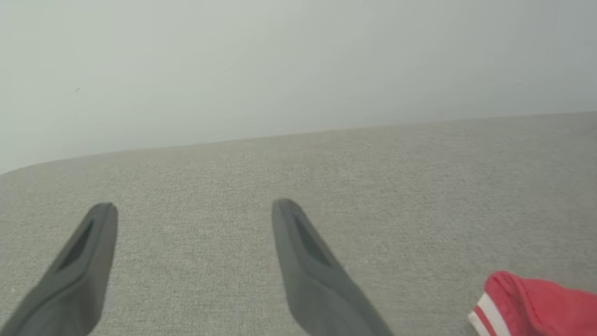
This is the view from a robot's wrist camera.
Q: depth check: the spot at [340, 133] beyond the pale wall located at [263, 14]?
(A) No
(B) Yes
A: (A) No
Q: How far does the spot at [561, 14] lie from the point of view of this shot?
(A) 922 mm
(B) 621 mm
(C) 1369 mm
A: (B) 621 mm
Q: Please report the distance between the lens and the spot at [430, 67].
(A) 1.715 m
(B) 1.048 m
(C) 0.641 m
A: (C) 0.641 m
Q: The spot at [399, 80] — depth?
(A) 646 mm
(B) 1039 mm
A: (A) 646 mm
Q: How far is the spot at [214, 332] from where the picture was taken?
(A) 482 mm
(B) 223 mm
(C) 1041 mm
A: (B) 223 mm
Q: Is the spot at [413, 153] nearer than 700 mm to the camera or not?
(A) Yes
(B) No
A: (A) Yes
